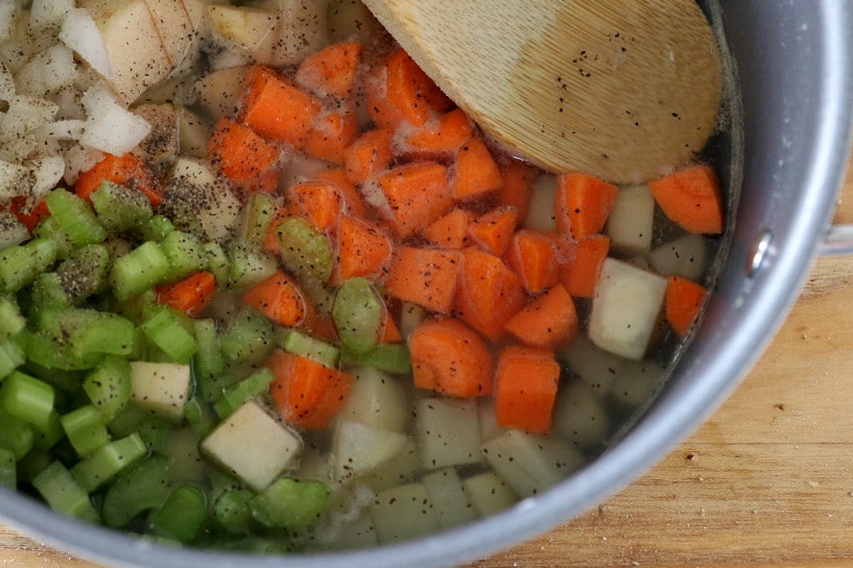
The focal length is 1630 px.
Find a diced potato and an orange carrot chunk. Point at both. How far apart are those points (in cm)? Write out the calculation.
Diced potato: pixel (625, 309), depth ~ 39.8 cm
Orange carrot chunk: pixel (450, 359), depth ~ 39.0 cm
Offset across the image ~ 4.5 cm
Depth offset = 39.8 - 39.0 = 0.8 cm
Total distance = sqrt(offset across the image**2 + depth offset**2) = sqrt(4.5**2 + 0.8**2) = 4.6 cm
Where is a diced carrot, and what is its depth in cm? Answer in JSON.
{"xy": [487, 293], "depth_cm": 39.5}
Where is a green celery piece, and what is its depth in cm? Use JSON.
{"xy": [290, 503], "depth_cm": 36.7}
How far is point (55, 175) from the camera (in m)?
0.402
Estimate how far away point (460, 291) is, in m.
0.401
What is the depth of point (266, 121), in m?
0.413
